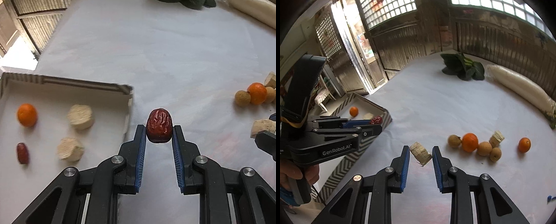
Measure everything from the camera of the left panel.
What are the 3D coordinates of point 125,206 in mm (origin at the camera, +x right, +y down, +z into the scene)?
(-17, 110, 157)

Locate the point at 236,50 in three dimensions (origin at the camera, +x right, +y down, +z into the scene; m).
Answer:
(0.183, -0.114, 0.235)

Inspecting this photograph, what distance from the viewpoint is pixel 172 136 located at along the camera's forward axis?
0.116 m

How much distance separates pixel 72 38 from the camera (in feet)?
0.805

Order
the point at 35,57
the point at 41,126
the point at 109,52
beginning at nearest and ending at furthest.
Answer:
1. the point at 41,126
2. the point at 109,52
3. the point at 35,57

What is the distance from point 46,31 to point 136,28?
85.3 cm

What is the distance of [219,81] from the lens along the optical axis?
0.694 feet

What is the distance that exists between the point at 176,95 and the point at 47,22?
0.907 meters

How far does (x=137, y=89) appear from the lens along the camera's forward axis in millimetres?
208

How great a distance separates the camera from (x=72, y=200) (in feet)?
0.197

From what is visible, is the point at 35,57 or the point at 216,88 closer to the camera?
the point at 216,88

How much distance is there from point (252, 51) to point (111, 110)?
289mm

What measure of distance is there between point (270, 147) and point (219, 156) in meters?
0.086

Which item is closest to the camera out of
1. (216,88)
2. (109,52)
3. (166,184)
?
(166,184)

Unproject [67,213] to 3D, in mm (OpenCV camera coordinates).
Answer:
(-31, 43, 51)

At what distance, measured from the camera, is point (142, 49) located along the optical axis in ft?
0.764

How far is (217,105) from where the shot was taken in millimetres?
198

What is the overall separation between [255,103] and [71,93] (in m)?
0.264

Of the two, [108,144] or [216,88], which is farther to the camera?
[216,88]

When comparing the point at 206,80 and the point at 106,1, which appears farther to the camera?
the point at 106,1

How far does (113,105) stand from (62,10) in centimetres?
74.8

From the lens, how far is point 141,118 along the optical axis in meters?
0.194

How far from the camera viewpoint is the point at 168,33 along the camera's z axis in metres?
0.245
